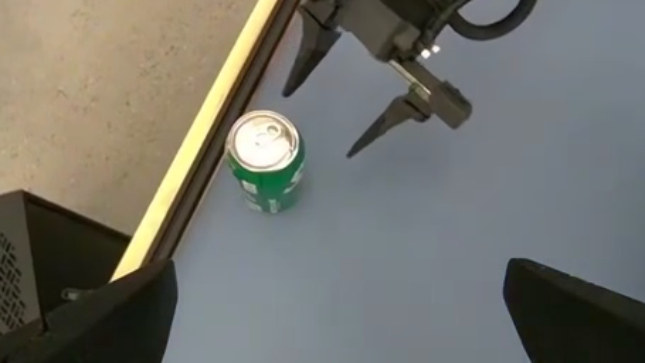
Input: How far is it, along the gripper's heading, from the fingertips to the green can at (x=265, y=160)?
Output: 264mm.
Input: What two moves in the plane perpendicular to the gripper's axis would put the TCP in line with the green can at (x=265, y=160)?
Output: 39mm left / 42mm down.
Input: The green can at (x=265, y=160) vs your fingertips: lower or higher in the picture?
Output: Higher.
